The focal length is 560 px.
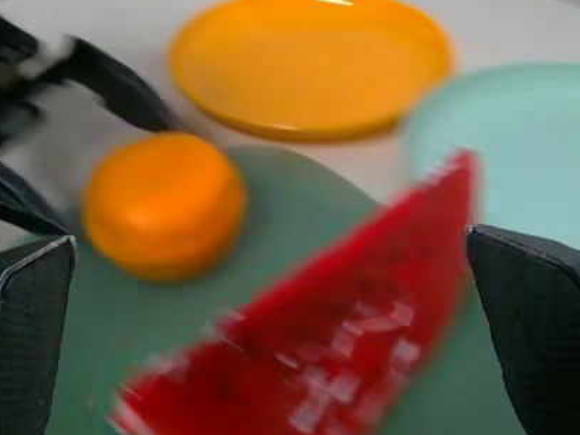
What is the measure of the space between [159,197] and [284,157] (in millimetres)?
115

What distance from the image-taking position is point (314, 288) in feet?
0.58

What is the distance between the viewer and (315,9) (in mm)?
458

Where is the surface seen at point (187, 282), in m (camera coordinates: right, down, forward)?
(-0.048, 0.031, 0.261)

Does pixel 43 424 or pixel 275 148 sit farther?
pixel 275 148

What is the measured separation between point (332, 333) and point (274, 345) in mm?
28

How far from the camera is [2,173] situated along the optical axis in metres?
0.23

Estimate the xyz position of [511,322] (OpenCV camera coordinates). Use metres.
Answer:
(0.035, 0.017, 0.093)

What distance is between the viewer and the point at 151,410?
0.14 m

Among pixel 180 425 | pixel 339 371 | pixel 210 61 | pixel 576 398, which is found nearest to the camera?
pixel 576 398

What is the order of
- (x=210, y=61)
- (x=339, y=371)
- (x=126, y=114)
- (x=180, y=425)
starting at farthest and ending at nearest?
(x=210, y=61) → (x=126, y=114) → (x=339, y=371) → (x=180, y=425)

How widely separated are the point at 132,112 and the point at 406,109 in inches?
6.65

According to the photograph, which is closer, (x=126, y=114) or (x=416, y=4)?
(x=126, y=114)

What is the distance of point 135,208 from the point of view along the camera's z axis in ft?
0.74

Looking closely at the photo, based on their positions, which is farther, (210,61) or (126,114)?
(210,61)

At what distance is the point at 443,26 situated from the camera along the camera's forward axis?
0.46 metres

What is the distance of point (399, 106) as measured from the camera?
364 mm

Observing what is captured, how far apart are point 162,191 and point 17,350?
0.16 metres

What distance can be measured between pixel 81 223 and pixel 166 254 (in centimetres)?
7.2

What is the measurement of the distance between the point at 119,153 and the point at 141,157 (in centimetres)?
1.1

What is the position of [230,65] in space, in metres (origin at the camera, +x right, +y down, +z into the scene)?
(-0.044, -0.110, 0.404)

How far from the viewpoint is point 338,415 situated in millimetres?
195

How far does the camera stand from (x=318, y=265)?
0.18 m
